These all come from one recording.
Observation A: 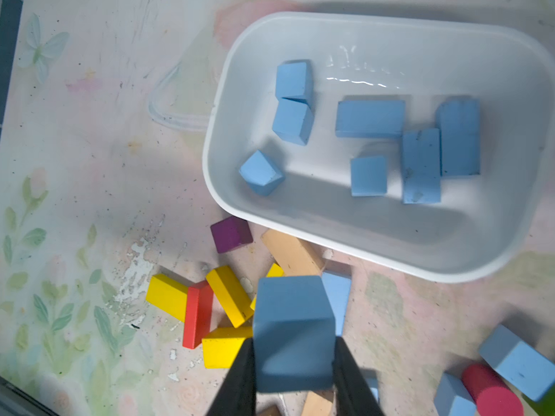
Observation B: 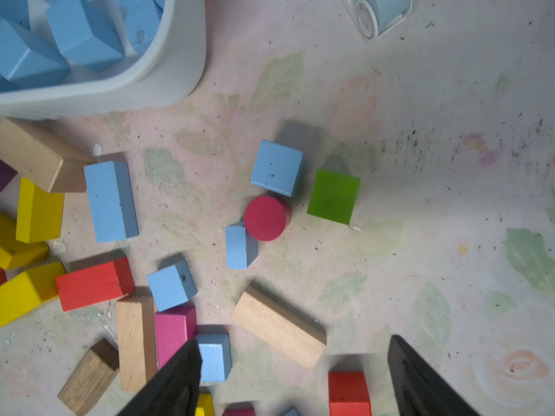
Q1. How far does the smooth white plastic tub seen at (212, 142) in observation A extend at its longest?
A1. around 248 mm

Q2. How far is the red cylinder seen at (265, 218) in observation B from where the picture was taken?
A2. Estimated at 166 mm.

